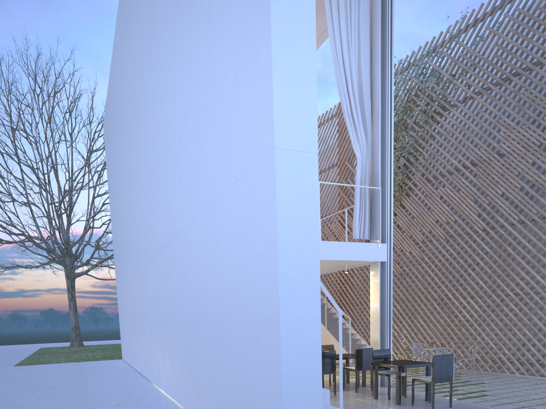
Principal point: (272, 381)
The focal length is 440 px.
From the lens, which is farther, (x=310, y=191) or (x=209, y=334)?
(x=209, y=334)

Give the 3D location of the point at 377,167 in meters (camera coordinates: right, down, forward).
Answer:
(0.97, -1.99, 4.09)

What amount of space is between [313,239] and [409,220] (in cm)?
489

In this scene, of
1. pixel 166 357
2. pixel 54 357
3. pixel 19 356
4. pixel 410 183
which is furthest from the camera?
pixel 19 356

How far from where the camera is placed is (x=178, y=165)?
3120 mm

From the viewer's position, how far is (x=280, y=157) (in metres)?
1.70

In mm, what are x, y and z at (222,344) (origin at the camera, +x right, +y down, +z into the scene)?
(-295, -211, 2540)

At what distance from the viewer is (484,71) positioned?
493 cm

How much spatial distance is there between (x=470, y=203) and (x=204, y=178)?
3.96m

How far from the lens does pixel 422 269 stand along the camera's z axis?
19.6 feet

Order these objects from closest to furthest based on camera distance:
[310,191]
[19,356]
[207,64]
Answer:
[310,191]
[207,64]
[19,356]

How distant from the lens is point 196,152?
8.76 ft

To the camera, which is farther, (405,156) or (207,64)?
(405,156)

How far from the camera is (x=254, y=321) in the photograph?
2.04 meters

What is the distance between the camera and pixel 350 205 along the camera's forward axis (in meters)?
7.16

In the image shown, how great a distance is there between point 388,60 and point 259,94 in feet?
9.88

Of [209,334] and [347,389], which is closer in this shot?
[209,334]

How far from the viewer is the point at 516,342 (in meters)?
4.93

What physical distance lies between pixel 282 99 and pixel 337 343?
5.26 m

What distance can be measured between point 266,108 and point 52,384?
189 inches

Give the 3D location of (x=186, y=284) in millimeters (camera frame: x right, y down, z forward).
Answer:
(-635, -709, 3216)

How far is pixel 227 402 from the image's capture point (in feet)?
8.32

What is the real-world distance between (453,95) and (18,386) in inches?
253
